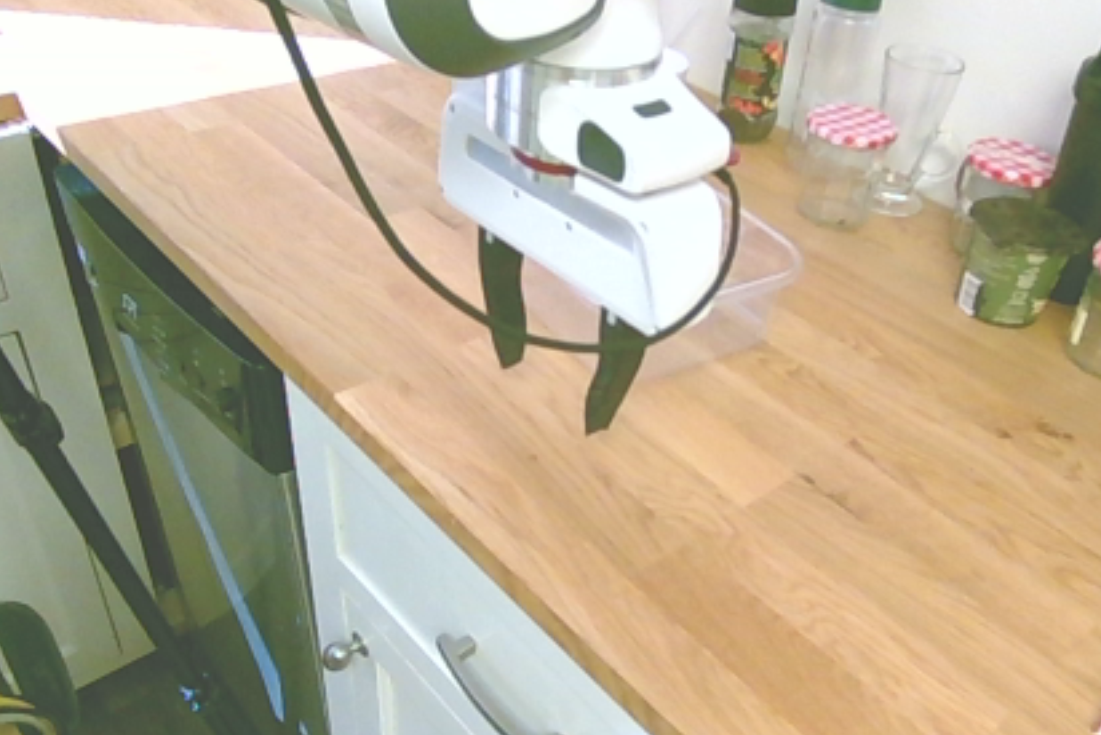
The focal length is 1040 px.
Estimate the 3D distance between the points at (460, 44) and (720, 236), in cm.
16.6
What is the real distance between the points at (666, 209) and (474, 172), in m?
0.155
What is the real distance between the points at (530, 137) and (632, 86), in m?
0.055
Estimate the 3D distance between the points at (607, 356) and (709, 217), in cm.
10.6
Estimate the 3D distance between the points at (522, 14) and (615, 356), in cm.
20.7
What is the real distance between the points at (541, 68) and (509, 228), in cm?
12.1
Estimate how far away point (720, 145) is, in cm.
49.9
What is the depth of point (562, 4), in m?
0.422
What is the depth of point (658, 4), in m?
0.495
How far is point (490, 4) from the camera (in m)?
0.398
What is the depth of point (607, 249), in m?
0.529
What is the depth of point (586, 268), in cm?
54.7
